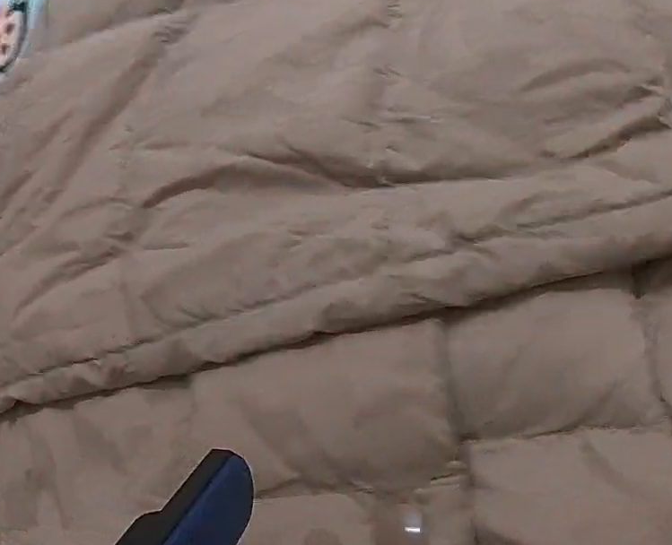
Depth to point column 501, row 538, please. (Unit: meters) ~0.125 m
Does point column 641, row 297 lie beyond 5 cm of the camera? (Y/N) Y
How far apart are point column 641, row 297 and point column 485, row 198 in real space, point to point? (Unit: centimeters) ~5.3 cm
